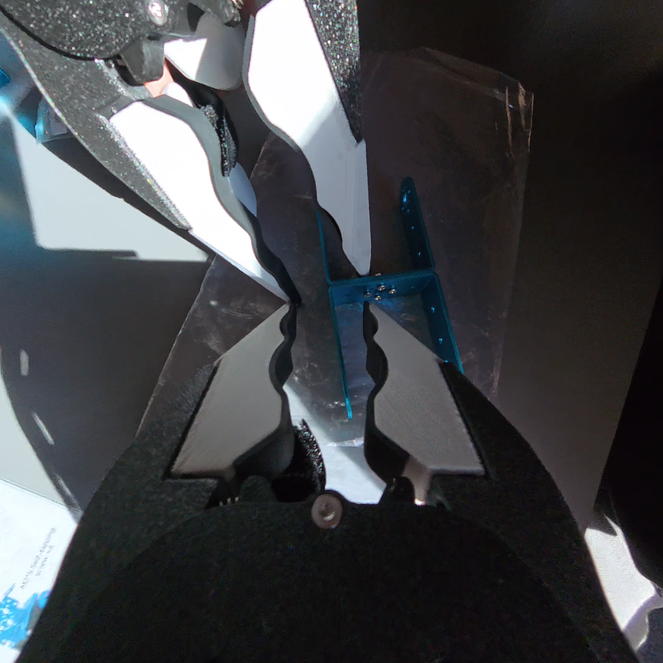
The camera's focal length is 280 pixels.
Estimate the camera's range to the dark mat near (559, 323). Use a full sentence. The dark mat near (559, 323) is at a depth of 163 mm.
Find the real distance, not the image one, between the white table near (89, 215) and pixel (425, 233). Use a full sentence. Going straight from the white table near (89, 215) to pixel (425, 233) covers 210 mm.
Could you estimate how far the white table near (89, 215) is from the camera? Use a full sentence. The z-distance from the camera to the white table near (89, 215) is 180 mm.
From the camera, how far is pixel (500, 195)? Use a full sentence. Pixel (500, 195) lies at roughly 183 mm from the camera.
